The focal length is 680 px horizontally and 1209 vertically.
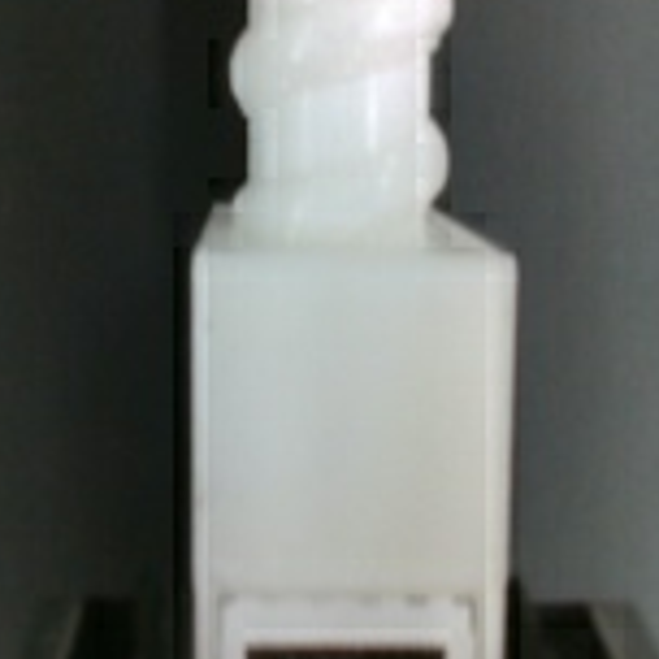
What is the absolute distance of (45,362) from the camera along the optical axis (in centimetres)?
10.2

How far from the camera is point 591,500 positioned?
110 millimetres

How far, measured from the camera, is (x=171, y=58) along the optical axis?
0.099 meters

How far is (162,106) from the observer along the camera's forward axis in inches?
3.92

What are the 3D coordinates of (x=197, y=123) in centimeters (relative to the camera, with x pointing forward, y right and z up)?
(10.0, -2.0, 1.7)

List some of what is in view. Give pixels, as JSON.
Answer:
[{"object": "leg", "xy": [344, 362]}]

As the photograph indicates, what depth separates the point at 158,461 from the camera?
0.105 m

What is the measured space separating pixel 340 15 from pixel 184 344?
48 mm

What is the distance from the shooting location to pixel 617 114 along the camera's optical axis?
10.5cm

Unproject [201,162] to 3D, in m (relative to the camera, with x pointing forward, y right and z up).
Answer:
(0.101, -0.019, 0.014)

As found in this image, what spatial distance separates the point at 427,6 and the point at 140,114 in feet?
0.163

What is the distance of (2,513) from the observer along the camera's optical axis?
0.339 ft

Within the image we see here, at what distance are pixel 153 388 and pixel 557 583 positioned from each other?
6.5cm

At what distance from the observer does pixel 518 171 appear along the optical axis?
104mm
